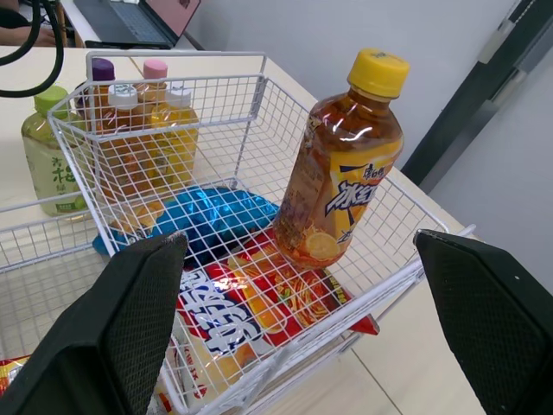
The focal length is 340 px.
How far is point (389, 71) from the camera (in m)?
0.18
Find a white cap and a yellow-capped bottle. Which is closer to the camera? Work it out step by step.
White cap: pixel (122, 94), depth ≈ 34.5 cm
Yellow-capped bottle: pixel (352, 144), depth ≈ 19.8 cm
Depths: 19.8 < 34.5
Answer: yellow-capped bottle
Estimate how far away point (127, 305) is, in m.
0.06
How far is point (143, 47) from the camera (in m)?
1.08
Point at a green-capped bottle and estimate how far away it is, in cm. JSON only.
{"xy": [53, 176], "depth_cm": 35.5}
